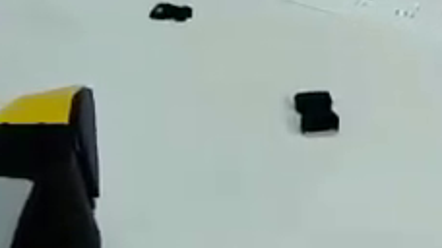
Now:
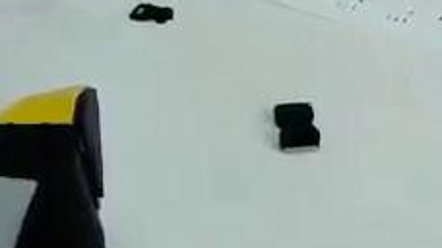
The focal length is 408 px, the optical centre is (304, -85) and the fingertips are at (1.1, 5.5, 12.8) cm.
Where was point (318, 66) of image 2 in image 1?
[332, 59]
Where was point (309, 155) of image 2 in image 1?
[326, 140]
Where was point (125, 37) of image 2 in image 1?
[144, 35]
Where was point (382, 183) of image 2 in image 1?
[395, 163]
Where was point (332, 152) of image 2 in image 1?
[346, 137]
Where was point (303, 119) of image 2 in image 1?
[322, 105]
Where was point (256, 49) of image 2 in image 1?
[272, 44]
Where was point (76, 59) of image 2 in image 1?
[78, 58]
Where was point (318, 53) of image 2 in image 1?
[331, 47]
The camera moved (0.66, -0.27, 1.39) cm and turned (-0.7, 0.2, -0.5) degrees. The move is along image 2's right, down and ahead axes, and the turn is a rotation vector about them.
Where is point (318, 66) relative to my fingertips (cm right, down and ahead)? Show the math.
Same point in image 1: (332, 59)
Lens distortion: too large to triangulate
Estimated depth: about 23.7 cm
Right of the camera: about 0.9 cm
Down from the camera: about 9.3 cm
Offset = (right, down, depth) - fingertips = (0.9, 9.3, 23.7) - (1.1, 5.5, 12.8) = (-0.2, 3.8, 10.9) cm
Between the fingers? no
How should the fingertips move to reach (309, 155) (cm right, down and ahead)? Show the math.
Same point in image 1: (326, 140)
Lens distortion: too large to triangulate
Estimated depth: about 16.6 cm
Right of the camera: about 0.2 cm
Down from the camera: about 11.2 cm
Offset = (right, down, depth) - fingertips = (0.2, 11.2, 16.6) - (1.1, 5.5, 12.8) = (-0.9, 5.7, 3.8) cm
Between the fingers? no
